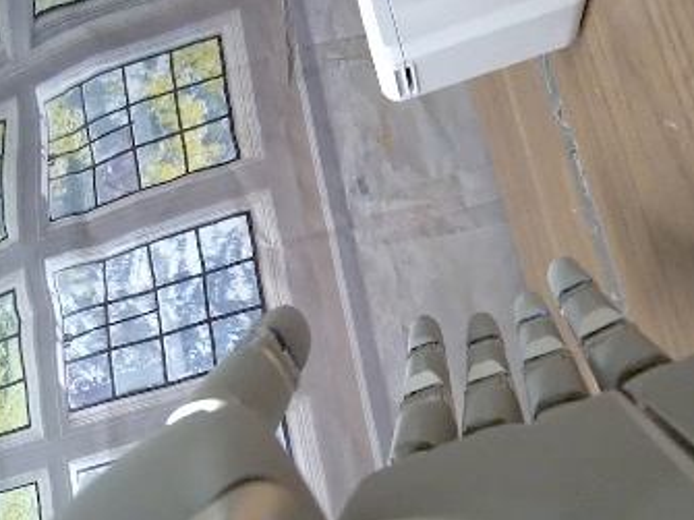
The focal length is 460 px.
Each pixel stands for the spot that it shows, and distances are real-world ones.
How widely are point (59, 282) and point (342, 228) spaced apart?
14.61 inches

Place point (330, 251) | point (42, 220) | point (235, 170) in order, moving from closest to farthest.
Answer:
point (330, 251), point (235, 170), point (42, 220)

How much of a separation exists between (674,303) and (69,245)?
67.8 cm

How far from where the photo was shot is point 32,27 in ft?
2.48

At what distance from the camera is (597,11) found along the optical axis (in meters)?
0.20

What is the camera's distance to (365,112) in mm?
584

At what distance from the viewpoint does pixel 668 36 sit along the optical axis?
148mm

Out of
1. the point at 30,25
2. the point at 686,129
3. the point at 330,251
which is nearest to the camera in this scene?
the point at 686,129

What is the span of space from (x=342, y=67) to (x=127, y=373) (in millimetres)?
429

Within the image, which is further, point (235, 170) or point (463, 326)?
point (235, 170)

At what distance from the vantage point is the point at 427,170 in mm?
552

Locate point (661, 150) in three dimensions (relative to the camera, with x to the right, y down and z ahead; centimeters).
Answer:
(12.2, -3.9, 16.6)

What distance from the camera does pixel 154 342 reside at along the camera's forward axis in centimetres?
58.3

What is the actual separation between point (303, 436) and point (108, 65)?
20.43 inches

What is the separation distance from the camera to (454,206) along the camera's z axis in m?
0.54

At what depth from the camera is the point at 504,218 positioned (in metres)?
0.52

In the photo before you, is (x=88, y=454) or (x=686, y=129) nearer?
(x=686, y=129)

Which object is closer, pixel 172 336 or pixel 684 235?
pixel 684 235

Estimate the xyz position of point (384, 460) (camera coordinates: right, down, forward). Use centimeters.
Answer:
(4.2, 20.3, 48.5)

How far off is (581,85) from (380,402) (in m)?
0.36

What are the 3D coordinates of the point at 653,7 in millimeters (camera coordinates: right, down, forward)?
(107, -80, 154)

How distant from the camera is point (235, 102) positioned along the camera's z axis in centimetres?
62.4

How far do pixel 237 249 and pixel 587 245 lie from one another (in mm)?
412
